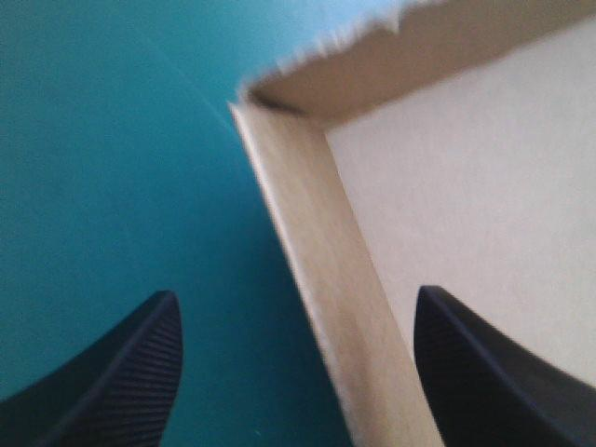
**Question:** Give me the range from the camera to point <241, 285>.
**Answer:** 23.8 centimetres.

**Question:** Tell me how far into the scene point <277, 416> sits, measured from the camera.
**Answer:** 24.0 centimetres.

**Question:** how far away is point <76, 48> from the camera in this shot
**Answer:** 24.0 centimetres.

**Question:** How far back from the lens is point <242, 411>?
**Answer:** 24.3 centimetres.

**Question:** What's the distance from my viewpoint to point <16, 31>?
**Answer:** 24.3 centimetres.

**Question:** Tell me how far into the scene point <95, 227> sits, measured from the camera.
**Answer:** 25.0 centimetres.

